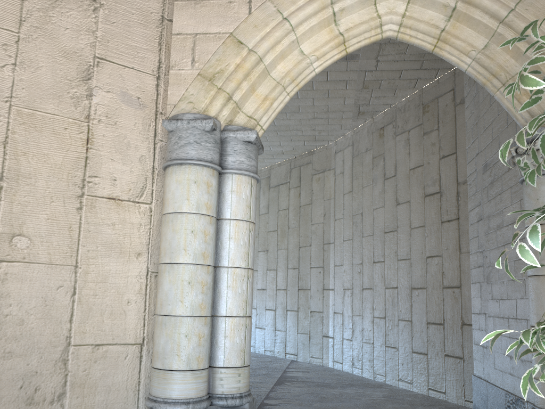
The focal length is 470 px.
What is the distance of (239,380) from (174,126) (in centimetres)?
123

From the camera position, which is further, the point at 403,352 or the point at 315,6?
the point at 403,352

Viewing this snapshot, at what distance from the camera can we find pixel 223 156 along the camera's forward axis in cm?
234

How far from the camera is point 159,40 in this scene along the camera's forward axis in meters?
2.48

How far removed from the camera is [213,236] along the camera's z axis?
2.22 metres

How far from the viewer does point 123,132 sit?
7.58 ft

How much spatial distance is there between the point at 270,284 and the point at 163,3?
610 centimetres

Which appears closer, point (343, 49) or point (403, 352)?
point (343, 49)

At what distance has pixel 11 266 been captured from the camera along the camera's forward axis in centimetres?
197

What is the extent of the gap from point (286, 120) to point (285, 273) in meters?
2.65

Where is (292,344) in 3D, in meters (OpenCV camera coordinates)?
(0.33, 1.88, 7.48)

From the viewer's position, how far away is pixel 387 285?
562 centimetres

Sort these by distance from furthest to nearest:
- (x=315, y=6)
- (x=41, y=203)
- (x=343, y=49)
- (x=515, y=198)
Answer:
(x=515, y=198) > (x=343, y=49) > (x=315, y=6) > (x=41, y=203)

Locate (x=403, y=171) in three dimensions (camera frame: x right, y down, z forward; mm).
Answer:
(1535, -643, 5540)

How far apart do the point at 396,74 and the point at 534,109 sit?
9.85 ft

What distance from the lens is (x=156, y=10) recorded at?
8.16 ft

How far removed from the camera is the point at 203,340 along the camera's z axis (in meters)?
2.12

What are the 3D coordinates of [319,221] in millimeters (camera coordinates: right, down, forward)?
(722, -72, 7312)

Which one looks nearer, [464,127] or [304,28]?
[304,28]

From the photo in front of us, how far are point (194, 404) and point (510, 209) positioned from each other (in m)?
2.70

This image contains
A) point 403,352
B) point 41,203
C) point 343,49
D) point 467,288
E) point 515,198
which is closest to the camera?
point 41,203

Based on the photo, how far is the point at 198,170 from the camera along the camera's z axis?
86.3 inches

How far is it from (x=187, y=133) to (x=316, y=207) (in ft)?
17.4
